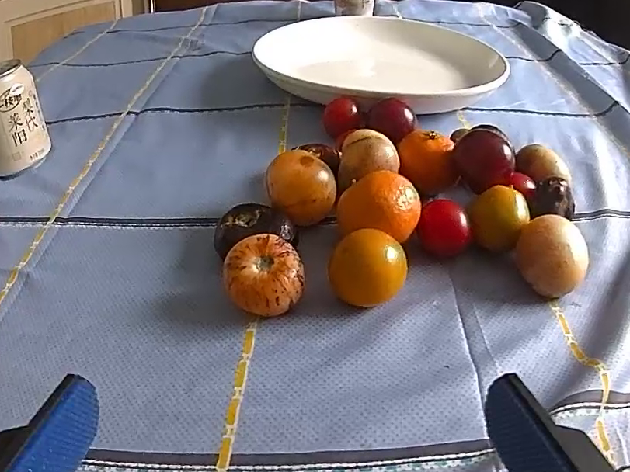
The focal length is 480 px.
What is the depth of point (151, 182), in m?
0.339
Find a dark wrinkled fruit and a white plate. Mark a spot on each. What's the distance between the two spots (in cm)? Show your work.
Dark wrinkled fruit: at (243, 221), depth ≈ 26.9 cm
White plate: at (433, 67), depth ≈ 48.4 cm
Offset across the image ≈ 26.1 cm
Depth offset = 48.4 - 26.9 = 21.5 cm
Total distance = sqrt(offset across the image^2 + depth offset^2) = sqrt(26.1^2 + 21.5^2) = 33.8 cm
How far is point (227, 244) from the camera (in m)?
0.261
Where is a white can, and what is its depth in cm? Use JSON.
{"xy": [1, 98], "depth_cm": 31.7}
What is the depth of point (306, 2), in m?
0.729
